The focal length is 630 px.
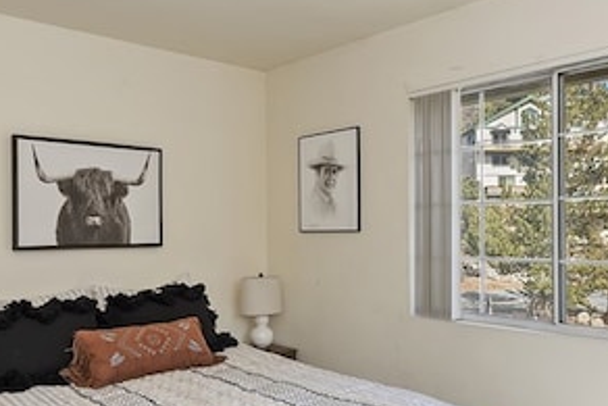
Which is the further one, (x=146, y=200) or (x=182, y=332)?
(x=146, y=200)

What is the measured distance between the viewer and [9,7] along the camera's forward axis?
3137 mm

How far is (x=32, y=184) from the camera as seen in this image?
3273mm

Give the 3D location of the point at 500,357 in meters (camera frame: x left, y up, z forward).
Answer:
(-0.93, -0.73, 2.95)

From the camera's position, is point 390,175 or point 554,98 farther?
point 390,175

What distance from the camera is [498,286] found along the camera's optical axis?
10.3 feet

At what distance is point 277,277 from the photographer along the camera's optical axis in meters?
4.17

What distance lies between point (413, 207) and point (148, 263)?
5.23 ft

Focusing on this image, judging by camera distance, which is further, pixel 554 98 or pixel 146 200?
pixel 146 200

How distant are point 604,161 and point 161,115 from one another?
246 centimetres

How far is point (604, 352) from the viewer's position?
2613 mm

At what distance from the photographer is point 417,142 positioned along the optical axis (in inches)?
134

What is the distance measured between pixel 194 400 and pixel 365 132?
72.9 inches

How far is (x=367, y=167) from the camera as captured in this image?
3.64m

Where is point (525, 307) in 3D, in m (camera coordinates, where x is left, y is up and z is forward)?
(-1.07, -0.51, 3.02)

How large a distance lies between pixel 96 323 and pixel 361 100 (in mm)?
1921

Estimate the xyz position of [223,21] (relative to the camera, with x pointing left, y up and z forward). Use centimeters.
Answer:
(43, 96, 337)

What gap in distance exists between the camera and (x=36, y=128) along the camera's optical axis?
3.32m

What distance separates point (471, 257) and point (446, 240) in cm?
15

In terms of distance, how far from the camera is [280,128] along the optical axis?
14.0ft

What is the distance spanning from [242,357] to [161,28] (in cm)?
184
